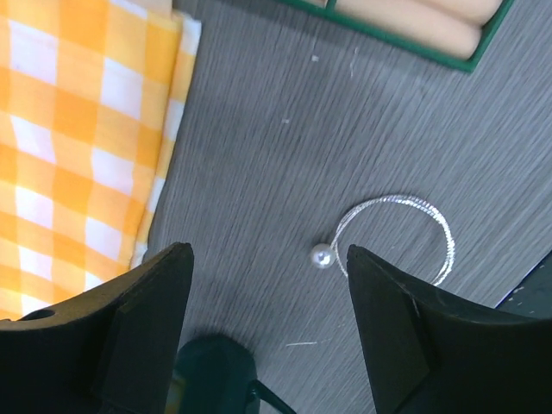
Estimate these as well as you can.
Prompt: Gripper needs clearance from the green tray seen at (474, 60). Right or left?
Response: left

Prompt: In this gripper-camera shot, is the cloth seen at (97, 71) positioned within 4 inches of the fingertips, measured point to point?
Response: no

